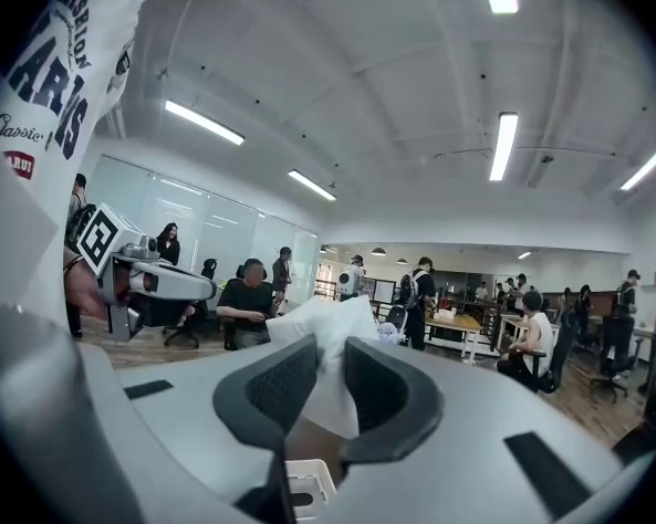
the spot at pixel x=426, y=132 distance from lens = 2.17 m
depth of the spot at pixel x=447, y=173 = 2.92 m
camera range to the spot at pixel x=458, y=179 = 2.97 m
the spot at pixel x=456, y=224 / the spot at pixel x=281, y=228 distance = 4.11 m
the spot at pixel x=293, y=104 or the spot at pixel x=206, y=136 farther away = The spot at pixel x=206, y=136
